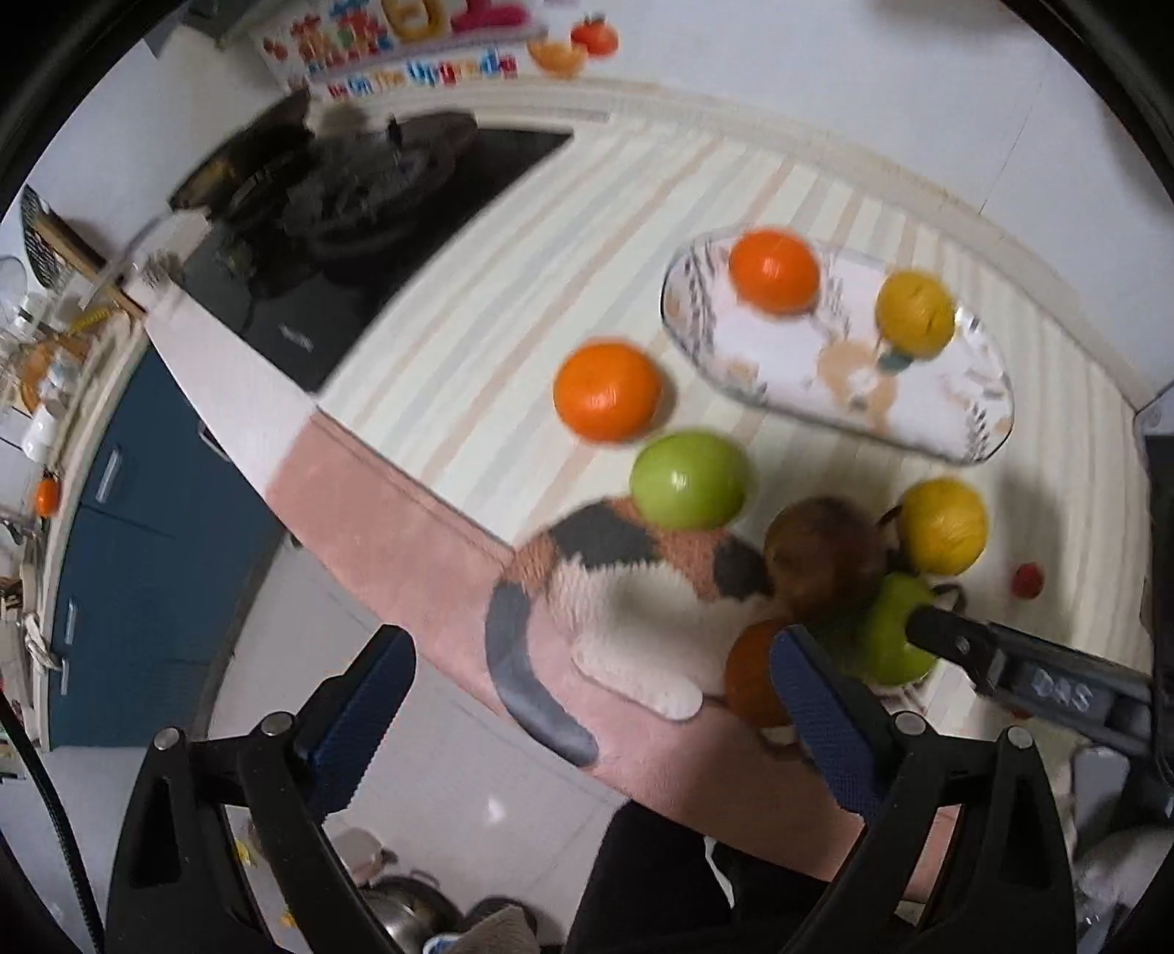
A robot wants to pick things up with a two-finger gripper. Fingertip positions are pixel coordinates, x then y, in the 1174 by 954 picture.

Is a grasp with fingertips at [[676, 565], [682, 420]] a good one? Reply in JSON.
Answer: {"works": true}

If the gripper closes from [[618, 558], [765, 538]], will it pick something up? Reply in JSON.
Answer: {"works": false, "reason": "slips"}

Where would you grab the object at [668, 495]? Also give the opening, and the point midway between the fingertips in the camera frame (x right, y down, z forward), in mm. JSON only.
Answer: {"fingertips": [[618, 471], [762, 495]], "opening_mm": 82, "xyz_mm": [56, -9, 244]}

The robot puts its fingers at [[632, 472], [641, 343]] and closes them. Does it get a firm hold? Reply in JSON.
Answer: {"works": false, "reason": "blocked"}

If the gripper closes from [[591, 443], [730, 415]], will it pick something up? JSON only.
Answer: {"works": false, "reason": "finger_hits_object"}

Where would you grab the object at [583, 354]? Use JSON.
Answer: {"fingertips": [[541, 415], [677, 390]]}

